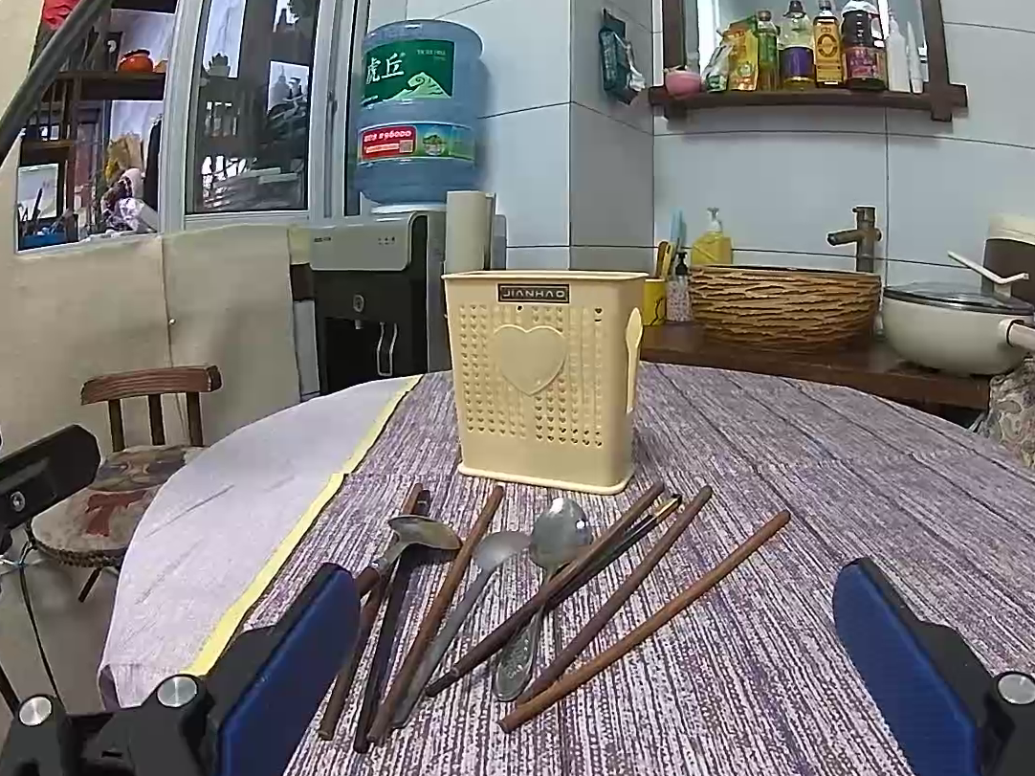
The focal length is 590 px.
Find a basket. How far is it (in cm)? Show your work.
Position in the image: (546, 345)
Edges: (453, 377), (634, 383)
Apparent size = sqrt((634 - 453)^2 + (383 - 377)^2) = 181 px
Actual size ≈ 13.6 cm
Distance from the camera = focal length * actual size / apparent size = 590 * 13.6 / 181 = 44.3 cm
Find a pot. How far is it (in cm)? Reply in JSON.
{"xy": [951, 328], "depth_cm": 77.9}
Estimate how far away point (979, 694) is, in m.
0.063
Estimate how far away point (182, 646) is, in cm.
21.5
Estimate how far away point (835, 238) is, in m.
1.131
